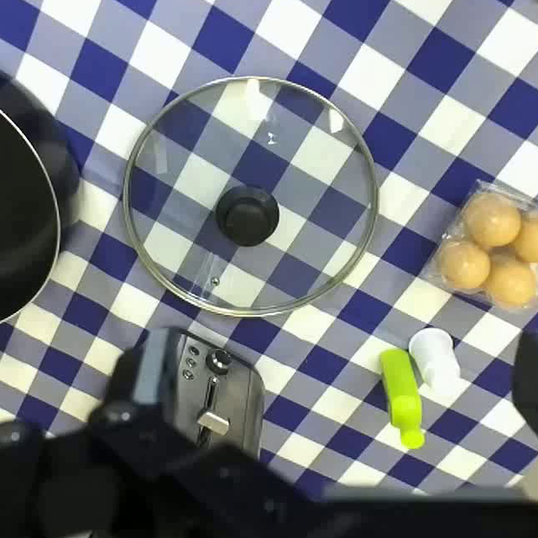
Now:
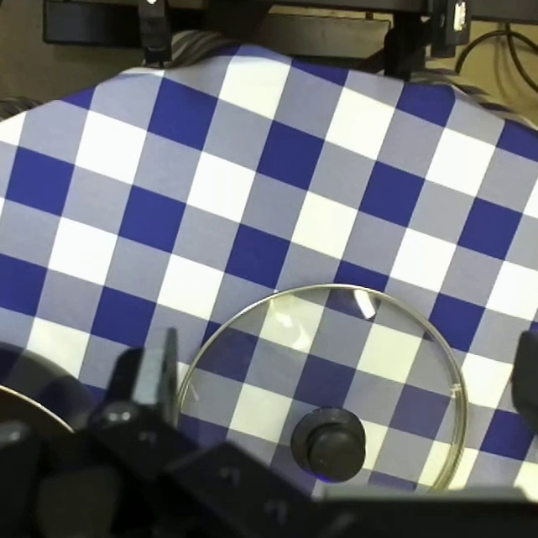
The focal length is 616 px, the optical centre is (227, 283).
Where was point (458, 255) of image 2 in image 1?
[404, 80]
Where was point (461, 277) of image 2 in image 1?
[402, 101]
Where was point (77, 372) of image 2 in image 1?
[54, 109]
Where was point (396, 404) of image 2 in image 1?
[318, 201]
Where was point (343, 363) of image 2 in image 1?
[280, 156]
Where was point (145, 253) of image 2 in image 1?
[125, 15]
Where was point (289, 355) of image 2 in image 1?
[234, 137]
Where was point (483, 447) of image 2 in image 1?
[385, 257]
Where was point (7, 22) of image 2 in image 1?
out of view
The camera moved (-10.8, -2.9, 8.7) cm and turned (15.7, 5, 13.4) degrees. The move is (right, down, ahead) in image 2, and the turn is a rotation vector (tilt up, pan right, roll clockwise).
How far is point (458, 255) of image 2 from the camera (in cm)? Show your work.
In image 1: (404, 80)
Lens distortion: small
With the camera's turn undone = (404, 80) rotated by (-15.7, -5, -13.4) degrees = (310, 230)
Shift in x = 310 − 458 = -148 px
Pixels from centre = 310 − 227 = 83 px
Depth = (focal length × move right − pixels from centre × move ahead) / shift = (616 × (-10.8) − 83 × 8.7) / (-148) = (-6652.8 − 722.1) / (-148) = -7374.9 / (-148) = 49.8 cm
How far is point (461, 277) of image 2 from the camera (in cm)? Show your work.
In image 1: (402, 101)
Lens distortion: small
With the camera's turn undone = (402, 101) rotated by (-15.7, -5, -13.4) degrees = (314, 248)
Shift in x = 314 − 461 = -147 px
Pixels from centre = 314 − 227 = 87 px
Depth = (focal length × move right − pixels from centre × move ahead) / shift = (616 × (-10.8) − 87 × 8.7) / (-147) = (-6652.8 − 756.9) / (-147) = -7409.7 / (-147) = 50.4 cm
